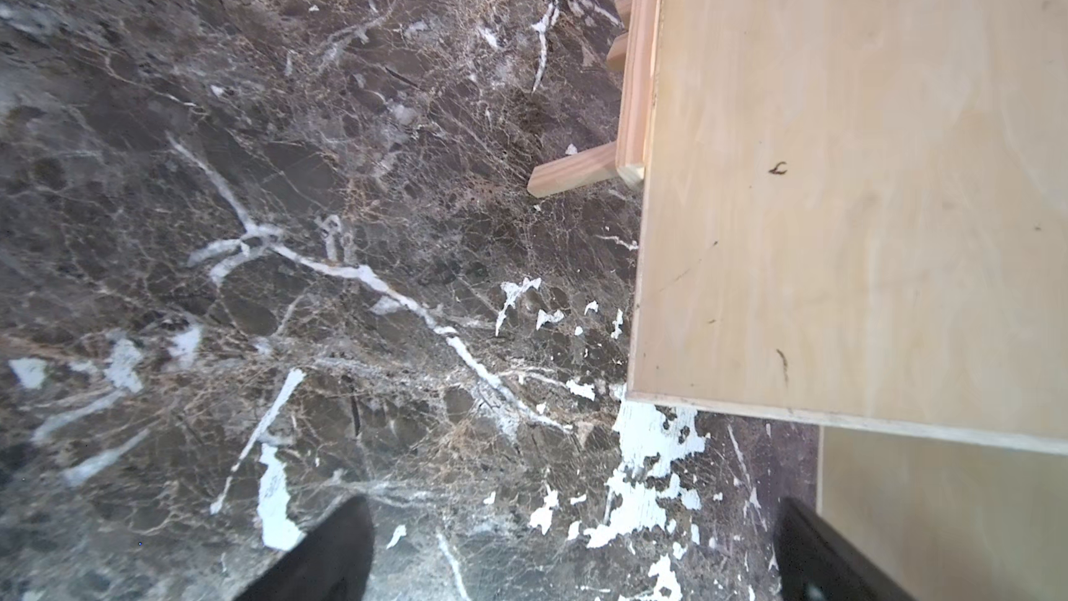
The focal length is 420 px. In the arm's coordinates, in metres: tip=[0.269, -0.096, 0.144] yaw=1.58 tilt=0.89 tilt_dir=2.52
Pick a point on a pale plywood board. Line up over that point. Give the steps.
Pale plywood board: at (938, 57)
Spot straight below the gripper: (409, 443)
Offset right in the image ≈ 0.119 m
Offset up in the image ≈ 0.131 m
Image right, in the arm's axes = (cos(yaw), sin(yaw)) = (cos(1.58), sin(1.58)) = (-0.009, 1.000)
Image up, in the arm's axes = (-sin(yaw), cos(yaw)) = (-1.000, -0.009)
Move = offset right × image right + offset up × image up = 0.119 × (-0.009, 1.000) + 0.131 × (-1.000, -0.009) = (-0.132, 0.118) m
Goal = tip + move = (0.269, -0.096) + (-0.132, 0.118) = (0.137, 0.022) m
Length of the move = √((-0.132)² + 0.118²) = 0.177 m
Lined up before moving (within 0.02 m)? 0.177 ≥ 0.02, so no
